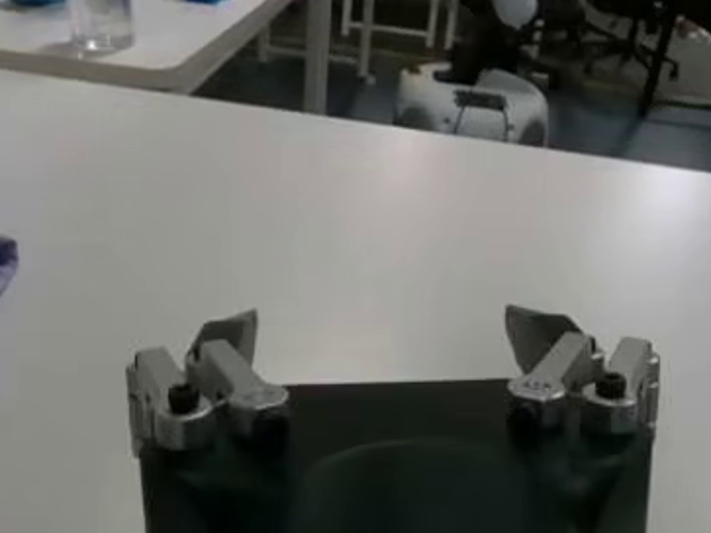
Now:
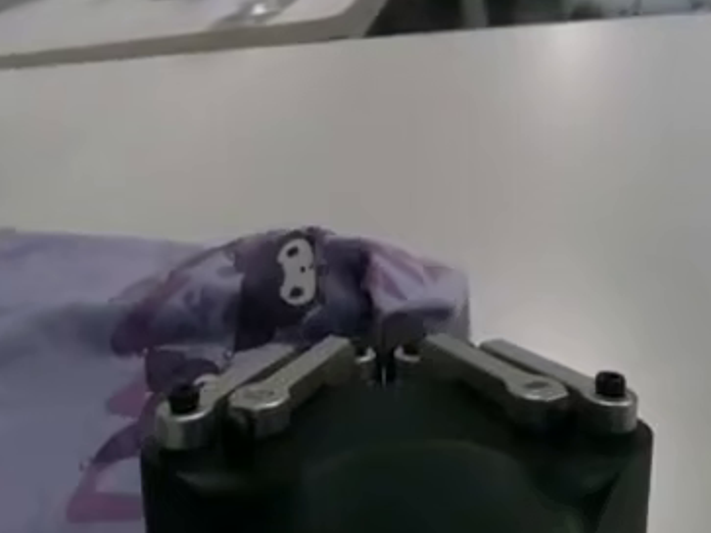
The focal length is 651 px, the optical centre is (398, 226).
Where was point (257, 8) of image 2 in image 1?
[90, 44]
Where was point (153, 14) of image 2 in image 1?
out of view
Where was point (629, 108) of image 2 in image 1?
[389, 201]
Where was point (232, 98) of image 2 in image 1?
[42, 123]
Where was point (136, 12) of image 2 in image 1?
out of view
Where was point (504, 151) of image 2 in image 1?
[279, 217]
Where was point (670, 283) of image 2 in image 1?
[376, 339]
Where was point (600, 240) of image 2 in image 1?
[334, 299]
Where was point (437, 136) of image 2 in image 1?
[227, 194]
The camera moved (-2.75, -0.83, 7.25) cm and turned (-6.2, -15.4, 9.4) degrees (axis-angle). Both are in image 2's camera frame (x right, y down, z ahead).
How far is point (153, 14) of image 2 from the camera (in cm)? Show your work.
In image 1: out of view, so can't triangulate
Depth ≈ 77.9 cm
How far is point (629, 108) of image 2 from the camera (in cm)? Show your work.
In image 1: (389, 201)
Lens distortion: small
Without the rotation = (389, 201) rotated by (6.2, 15.4, -9.4) degrees = (558, 115)
Parallax in x = 558 − 629 = -71 px
Pixels from centre = 558 − 398 = 160 px
Depth = (focal length × move right − pixels from centre × move ahead) ÷ parallax = (651 × (-2.75) − 160 × 7.25) ÷ (-71) = (-1790.25 − 1160) ÷ (-71) = -2950.25 ÷ (-71) = 41.6 cm
